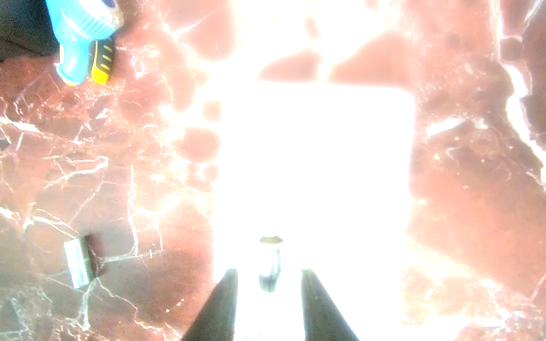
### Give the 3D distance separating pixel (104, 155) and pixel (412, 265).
approximately 338 millimetres

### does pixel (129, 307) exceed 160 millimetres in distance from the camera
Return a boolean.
true

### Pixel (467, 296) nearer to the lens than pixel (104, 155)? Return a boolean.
true

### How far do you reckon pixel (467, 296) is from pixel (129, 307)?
approximately 341 millimetres

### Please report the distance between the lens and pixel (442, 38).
approximately 173 millimetres

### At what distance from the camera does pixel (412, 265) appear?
approximately 179 millimetres

